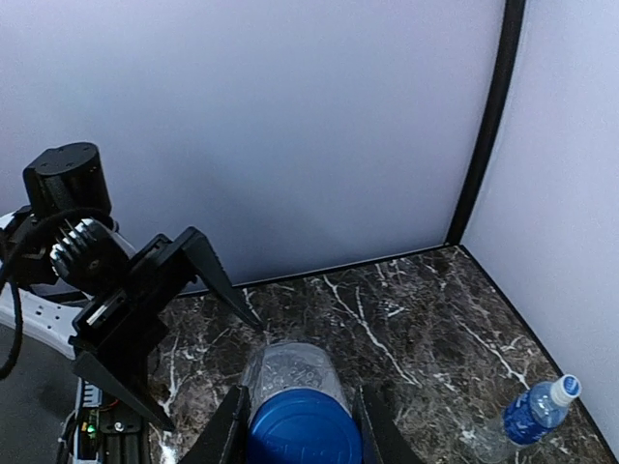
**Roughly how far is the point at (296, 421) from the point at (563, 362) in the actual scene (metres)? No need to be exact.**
The point at (296, 421) and the point at (563, 362) are 0.69 metres apart.

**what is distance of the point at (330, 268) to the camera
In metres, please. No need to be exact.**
The point at (330, 268) appears at a camera distance of 0.74 metres.

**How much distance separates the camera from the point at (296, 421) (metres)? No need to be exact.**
As far as I can tell, the point at (296, 421) is 0.07 metres from the camera.

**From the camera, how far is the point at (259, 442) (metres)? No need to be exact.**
The point at (259, 442) sits 0.07 metres from the camera.

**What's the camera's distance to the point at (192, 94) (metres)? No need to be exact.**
Along the camera's viewing axis, the point at (192, 94) is 0.43 metres out.

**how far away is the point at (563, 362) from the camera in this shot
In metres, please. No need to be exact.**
Relative to the camera, the point at (563, 362) sits at a depth of 0.47 metres.

